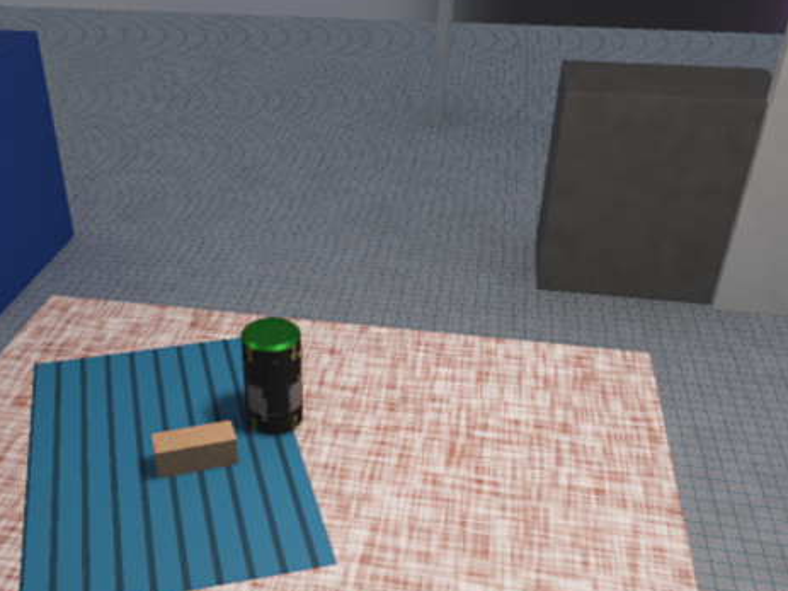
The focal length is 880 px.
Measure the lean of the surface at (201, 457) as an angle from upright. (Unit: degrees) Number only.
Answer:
0
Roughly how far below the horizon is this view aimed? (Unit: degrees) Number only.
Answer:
30
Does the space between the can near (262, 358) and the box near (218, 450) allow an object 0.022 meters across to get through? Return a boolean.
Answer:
True
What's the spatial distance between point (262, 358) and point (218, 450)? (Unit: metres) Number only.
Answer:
0.109
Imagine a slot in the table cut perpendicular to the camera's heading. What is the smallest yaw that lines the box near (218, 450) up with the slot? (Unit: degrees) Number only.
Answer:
20
